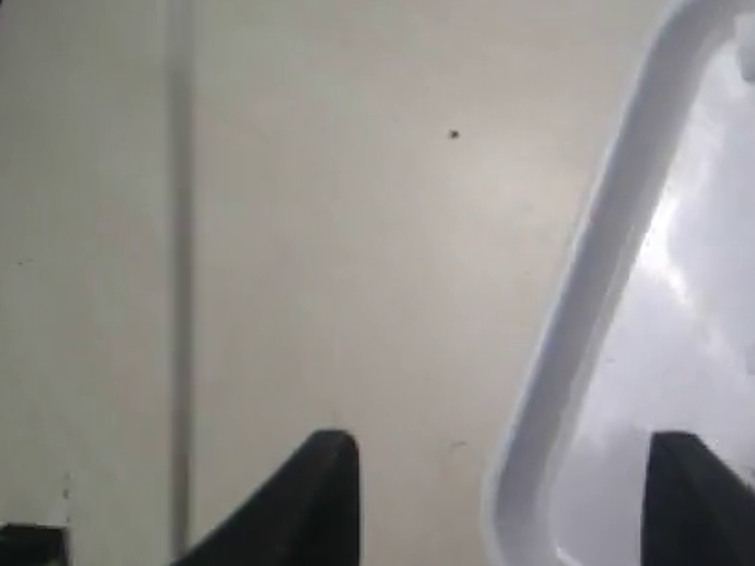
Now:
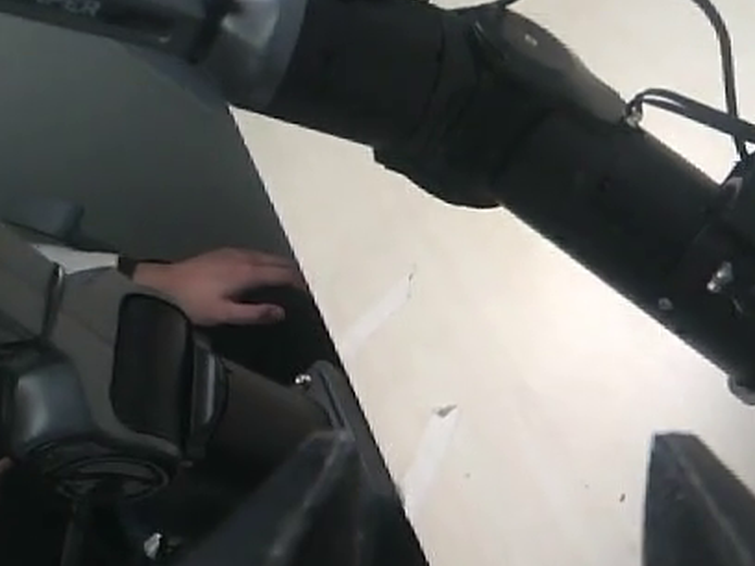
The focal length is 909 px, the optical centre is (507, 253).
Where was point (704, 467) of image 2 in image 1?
on the gripper
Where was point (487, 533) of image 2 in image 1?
out of view
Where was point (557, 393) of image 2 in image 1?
out of view
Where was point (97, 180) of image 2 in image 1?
out of view
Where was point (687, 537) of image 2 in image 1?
on the gripper
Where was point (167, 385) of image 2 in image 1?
out of view
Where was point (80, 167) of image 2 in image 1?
out of view
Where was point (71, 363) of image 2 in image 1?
out of view
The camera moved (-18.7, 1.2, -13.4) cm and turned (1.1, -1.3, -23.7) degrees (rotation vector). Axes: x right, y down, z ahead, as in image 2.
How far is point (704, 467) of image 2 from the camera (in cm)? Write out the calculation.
Match in image 1: it moves with the camera, so can't triangulate
Estimated depth ≈ 10.6 cm
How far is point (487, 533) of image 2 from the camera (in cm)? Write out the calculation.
Match in image 1: out of view, so can't triangulate
Estimated depth ≈ 48.4 cm
